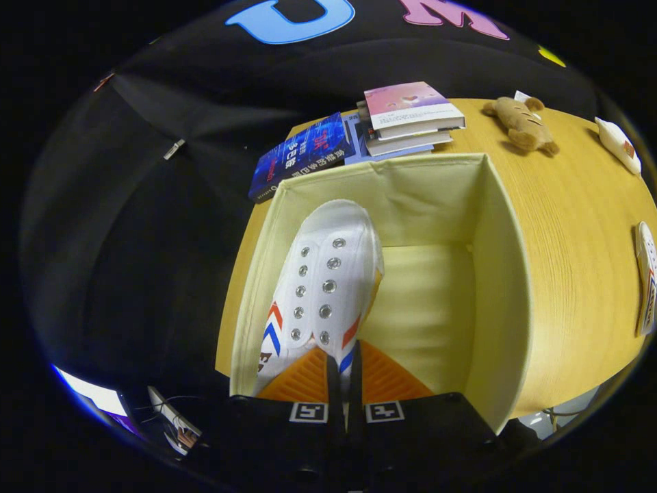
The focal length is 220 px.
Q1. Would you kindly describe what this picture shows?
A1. A gripper with orange fingers is at a white shoe with red and blue stripes in a pale yellow box on a wooden table, with books and a brown soft toy nearby.

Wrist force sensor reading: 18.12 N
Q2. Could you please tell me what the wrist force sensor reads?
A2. The wrist force sensor reads 18.12 N.

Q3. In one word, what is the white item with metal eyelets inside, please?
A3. Box

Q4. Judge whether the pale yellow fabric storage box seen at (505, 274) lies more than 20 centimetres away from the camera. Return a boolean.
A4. false

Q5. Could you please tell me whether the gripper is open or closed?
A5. It looks closed.

